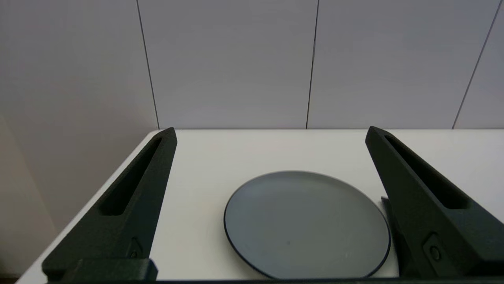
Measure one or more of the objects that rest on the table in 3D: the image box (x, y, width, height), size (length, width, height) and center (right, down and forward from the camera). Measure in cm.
gray round plate: [224, 171, 166, 108], [21.8, 19.0, 2.1], [7.3, 11.1, 37.2] cm

